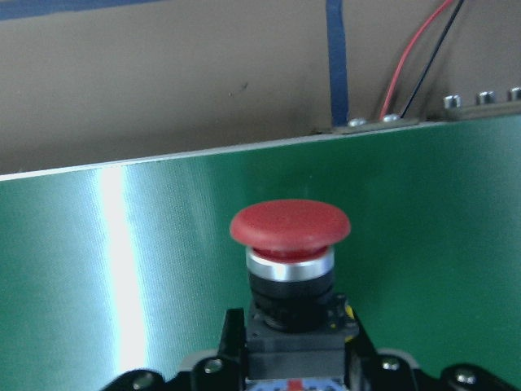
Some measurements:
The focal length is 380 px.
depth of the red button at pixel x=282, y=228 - 13.2 cm
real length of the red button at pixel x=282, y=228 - 4.4 cm
